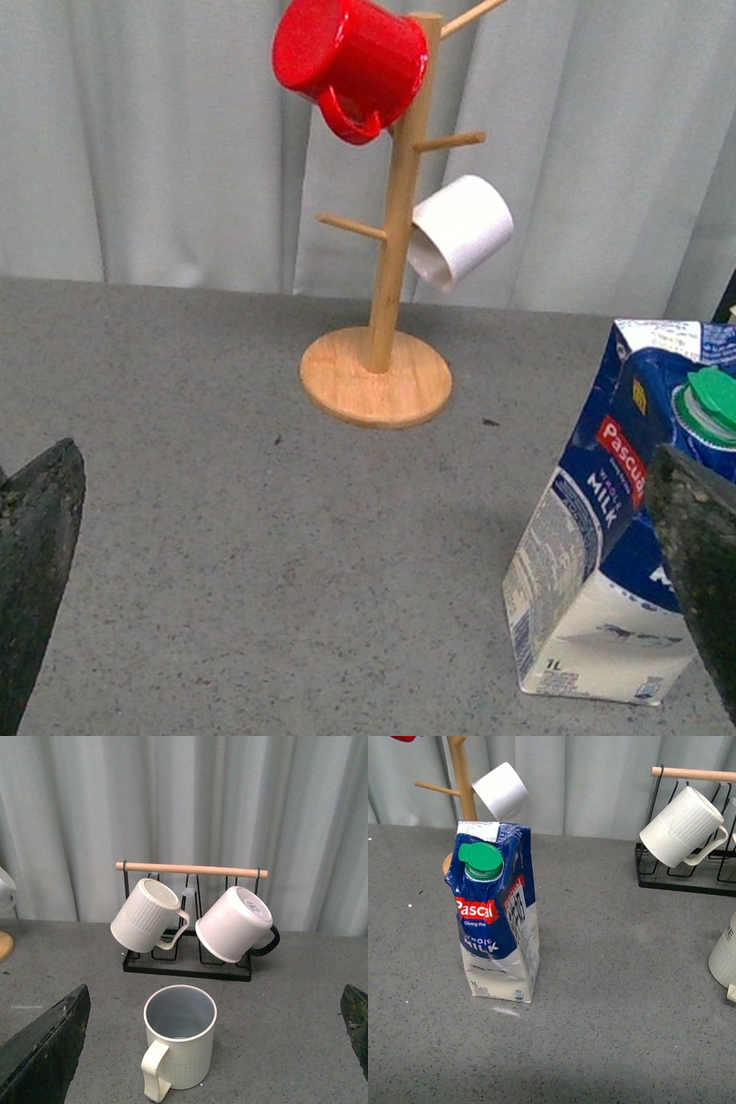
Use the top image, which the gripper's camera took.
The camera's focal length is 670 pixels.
> Check: the small white cup at column 465, row 231 lies to the left of the end effector?
no
> Can you tell me the distance from the gripper's fingers to the red mug at column 347, row 42?
The fingertips are 33.2 centimetres from the red mug at column 347, row 42.
> Is the wooden mug tree at column 391, row 231 to the gripper's left or to its right?
I'd say right.
> how far forward must the claw go to be level with the wooden mug tree at column 391, row 231
39.6 centimetres along the approach axis.
